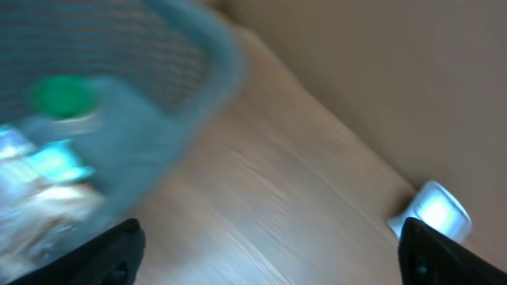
Can you estimate how wide the green lid actually is in cm? Roughly is fine.
Answer: Around 7 cm, I'd say.
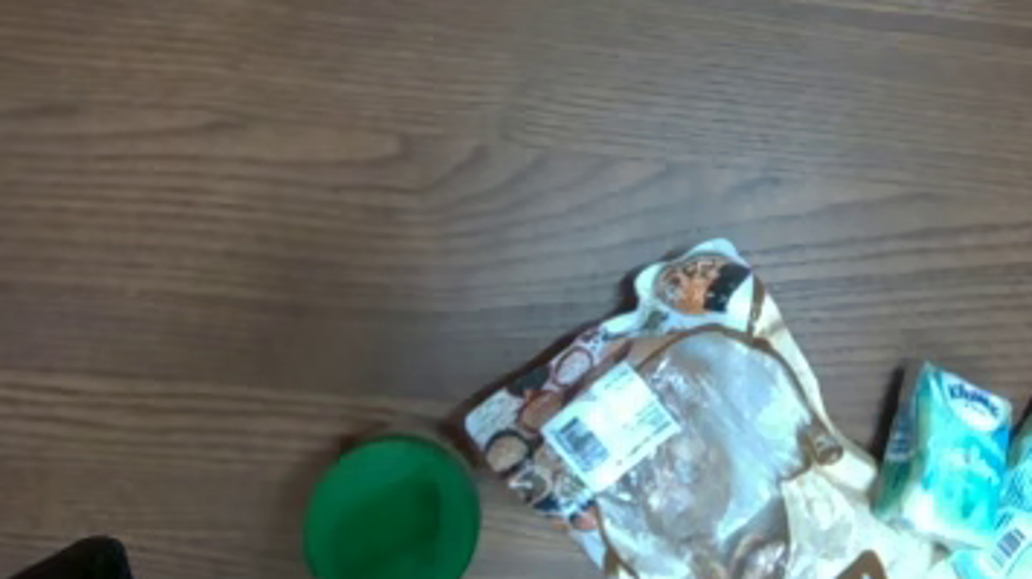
Can you estimate how wide the teal packet at 946,452 actually is in cm? Roughly is fine.
Answer: Around 5 cm, I'd say.
